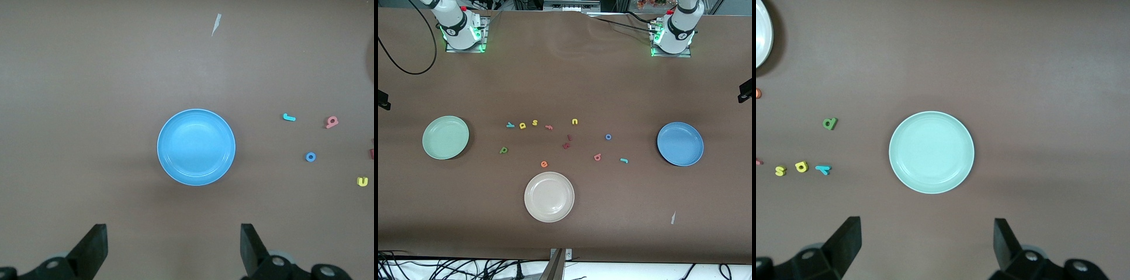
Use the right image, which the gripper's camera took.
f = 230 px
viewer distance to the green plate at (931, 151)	54.6 centimeters
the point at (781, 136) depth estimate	54.8 centimeters
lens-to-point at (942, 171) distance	55.4 centimeters
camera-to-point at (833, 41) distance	50.5 centimeters
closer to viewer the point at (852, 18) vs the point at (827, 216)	the point at (852, 18)
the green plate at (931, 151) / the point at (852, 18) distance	34.9 centimeters
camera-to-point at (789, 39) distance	50.6 centimeters
